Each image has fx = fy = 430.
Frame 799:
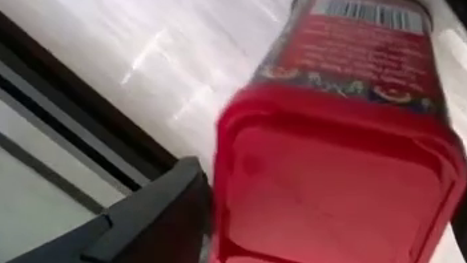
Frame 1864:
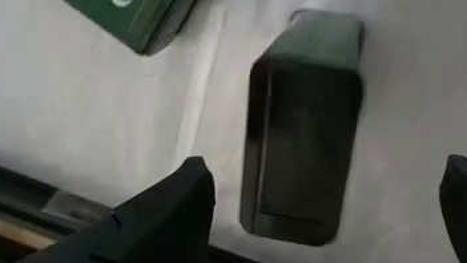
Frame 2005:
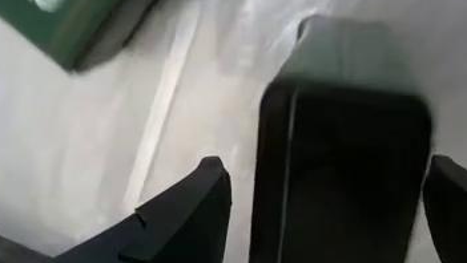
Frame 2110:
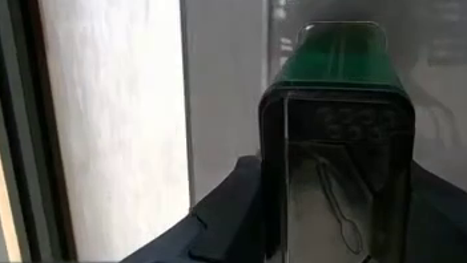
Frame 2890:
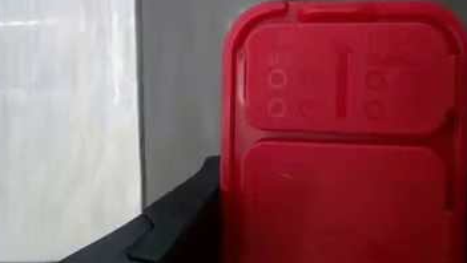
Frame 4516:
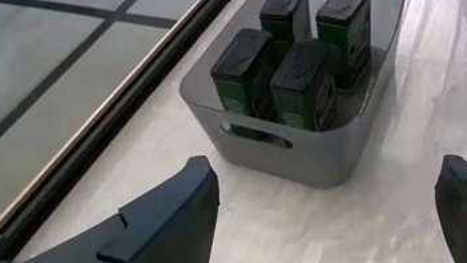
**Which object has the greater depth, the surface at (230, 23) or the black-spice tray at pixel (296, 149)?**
surface at (230, 23)

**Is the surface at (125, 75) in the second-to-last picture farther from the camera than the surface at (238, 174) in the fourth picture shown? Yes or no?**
yes

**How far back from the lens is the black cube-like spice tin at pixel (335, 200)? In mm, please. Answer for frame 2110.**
83

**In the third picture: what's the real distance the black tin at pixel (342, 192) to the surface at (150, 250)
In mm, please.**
43

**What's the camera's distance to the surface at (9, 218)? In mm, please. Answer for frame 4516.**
383

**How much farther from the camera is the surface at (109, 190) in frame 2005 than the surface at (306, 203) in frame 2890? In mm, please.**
127

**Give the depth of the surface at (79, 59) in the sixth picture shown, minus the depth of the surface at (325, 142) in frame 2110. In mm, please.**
2013

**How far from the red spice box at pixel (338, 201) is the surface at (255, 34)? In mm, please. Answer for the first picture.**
98

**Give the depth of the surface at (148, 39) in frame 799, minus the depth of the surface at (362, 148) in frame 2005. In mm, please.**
100

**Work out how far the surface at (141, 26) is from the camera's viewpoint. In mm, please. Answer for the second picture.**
183

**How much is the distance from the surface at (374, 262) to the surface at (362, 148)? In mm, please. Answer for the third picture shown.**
27

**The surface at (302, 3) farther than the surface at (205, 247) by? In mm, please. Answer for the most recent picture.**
290

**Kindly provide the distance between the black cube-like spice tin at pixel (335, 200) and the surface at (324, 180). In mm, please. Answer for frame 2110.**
5

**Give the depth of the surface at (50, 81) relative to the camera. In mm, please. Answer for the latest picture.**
2021

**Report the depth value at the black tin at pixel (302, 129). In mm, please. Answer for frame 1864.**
120

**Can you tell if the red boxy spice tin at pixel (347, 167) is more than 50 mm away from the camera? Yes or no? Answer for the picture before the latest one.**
yes

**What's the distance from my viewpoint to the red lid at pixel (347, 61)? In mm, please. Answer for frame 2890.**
78

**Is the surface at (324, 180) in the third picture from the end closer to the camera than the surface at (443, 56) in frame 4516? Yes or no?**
yes

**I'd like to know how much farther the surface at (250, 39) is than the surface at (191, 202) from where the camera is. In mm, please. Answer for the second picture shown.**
123

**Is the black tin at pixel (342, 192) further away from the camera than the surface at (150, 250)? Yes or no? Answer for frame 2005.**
yes

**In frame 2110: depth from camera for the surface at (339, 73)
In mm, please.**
84

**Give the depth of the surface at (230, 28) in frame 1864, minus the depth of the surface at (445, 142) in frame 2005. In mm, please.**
45

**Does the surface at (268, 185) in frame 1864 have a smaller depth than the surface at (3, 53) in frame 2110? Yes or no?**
yes

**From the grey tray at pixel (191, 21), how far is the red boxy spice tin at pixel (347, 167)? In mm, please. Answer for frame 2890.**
118

